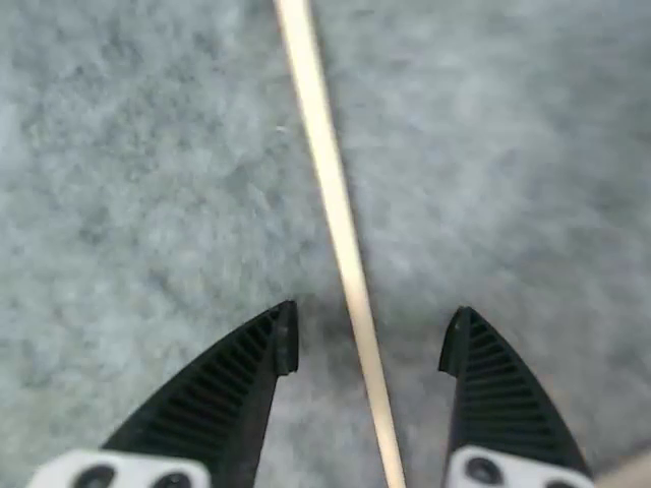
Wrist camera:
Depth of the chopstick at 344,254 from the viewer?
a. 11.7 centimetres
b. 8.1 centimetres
a
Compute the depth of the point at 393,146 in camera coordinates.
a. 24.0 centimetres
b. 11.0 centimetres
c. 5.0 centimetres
b
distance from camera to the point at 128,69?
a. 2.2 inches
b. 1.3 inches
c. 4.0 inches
c
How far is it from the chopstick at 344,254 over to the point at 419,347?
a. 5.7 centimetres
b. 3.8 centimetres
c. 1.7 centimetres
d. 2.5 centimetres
b
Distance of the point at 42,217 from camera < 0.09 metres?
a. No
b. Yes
a
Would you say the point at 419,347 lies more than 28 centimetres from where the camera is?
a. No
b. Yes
a
